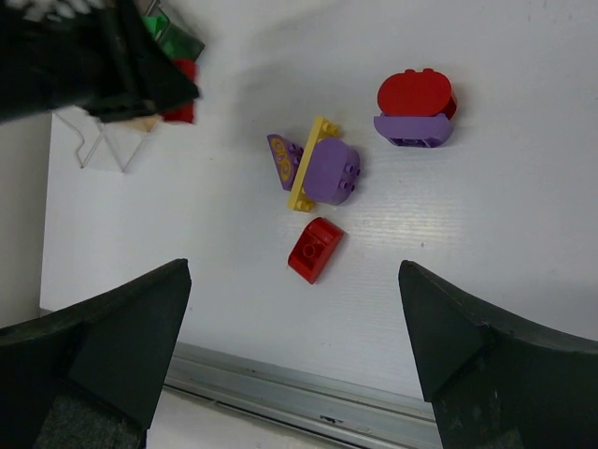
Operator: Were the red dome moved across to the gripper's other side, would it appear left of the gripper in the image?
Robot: yes
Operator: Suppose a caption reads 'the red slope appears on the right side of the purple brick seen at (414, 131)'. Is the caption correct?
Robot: no
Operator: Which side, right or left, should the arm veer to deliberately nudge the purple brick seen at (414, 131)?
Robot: right
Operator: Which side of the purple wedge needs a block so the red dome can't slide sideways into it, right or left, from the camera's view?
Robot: right
